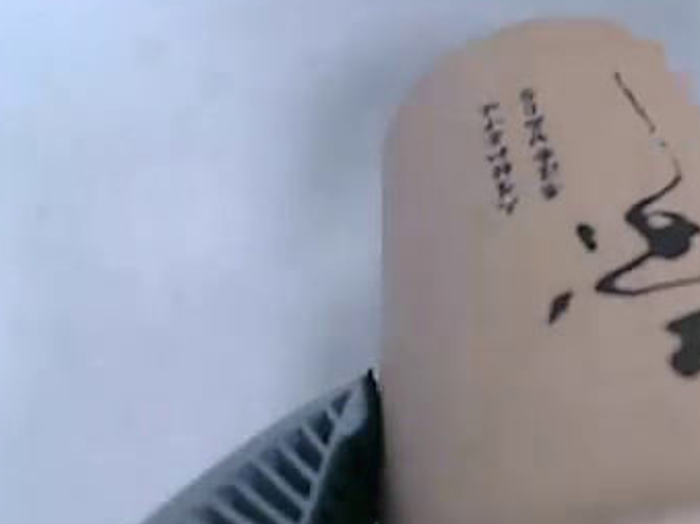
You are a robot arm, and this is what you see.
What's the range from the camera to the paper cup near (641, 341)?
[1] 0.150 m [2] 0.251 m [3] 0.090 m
[3] 0.090 m
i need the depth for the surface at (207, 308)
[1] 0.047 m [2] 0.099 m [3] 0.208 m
[3] 0.208 m
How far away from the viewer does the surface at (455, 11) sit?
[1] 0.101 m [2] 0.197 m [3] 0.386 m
[2] 0.197 m
